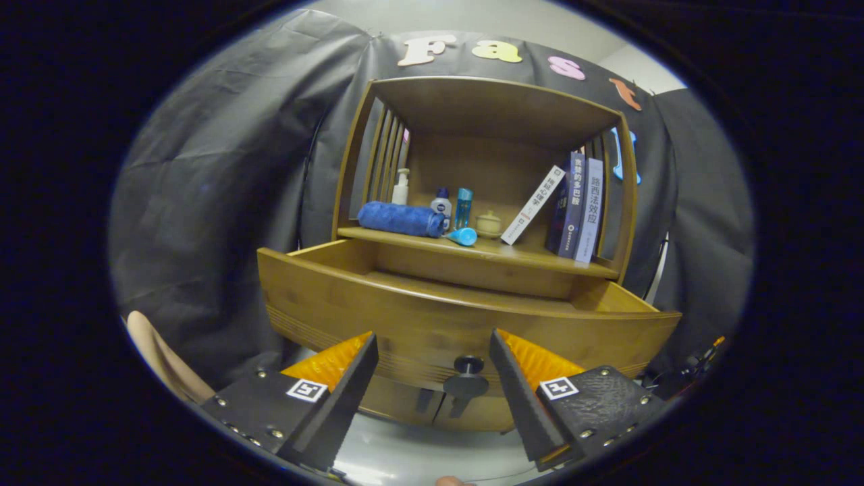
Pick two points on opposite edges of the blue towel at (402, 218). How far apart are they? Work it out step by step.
Real span ≈ 17.1 cm
Edges: (358, 214), (443, 223)
Span in pixels = √((443 - 358)² + (223 - 214)²) = 85 px
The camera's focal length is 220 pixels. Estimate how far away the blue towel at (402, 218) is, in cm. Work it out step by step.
Distance = focal length × real span / span in pixels = 220 × 17.1 / 85 = 44.3 cm
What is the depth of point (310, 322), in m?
0.196
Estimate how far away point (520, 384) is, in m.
0.080
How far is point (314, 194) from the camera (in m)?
0.680
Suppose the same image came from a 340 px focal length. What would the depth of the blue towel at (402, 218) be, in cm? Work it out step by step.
Distance = focal length × real span / span in pixels = 340 × 17.1 / 85 = 68.4 cm
